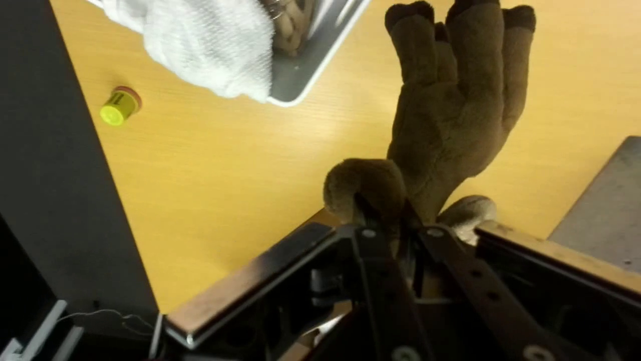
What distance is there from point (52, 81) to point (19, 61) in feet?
0.404

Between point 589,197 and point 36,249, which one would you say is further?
point 36,249

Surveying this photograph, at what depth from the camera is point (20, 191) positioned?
1902 mm

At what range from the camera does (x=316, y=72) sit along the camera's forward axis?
1.344 ft

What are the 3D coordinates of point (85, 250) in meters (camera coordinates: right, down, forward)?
(-1.402, 0.411, 2.185)

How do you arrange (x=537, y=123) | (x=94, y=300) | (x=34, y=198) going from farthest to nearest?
(x=94, y=300)
(x=34, y=198)
(x=537, y=123)

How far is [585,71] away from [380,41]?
0.979 ft

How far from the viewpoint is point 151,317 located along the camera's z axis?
100.73 inches

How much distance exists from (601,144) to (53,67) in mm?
1750

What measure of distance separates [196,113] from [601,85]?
2.082 ft

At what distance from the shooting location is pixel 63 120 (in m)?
1.581

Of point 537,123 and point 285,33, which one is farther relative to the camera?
point 537,123

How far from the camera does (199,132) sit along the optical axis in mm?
659

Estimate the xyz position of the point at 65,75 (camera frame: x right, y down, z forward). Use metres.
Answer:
(-1.004, -0.417, 1.442)

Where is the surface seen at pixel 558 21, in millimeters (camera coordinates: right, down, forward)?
(316, -214, 492)

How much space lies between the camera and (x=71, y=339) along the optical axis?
2641 millimetres

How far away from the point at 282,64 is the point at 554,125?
1.457 ft

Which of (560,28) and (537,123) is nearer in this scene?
(560,28)

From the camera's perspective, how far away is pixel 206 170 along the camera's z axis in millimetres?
715

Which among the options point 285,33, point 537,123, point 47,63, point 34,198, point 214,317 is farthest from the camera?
point 34,198

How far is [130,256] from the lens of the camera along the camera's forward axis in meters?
2.168

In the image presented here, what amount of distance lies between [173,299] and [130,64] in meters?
0.701

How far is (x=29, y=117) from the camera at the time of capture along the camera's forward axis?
1.589 meters
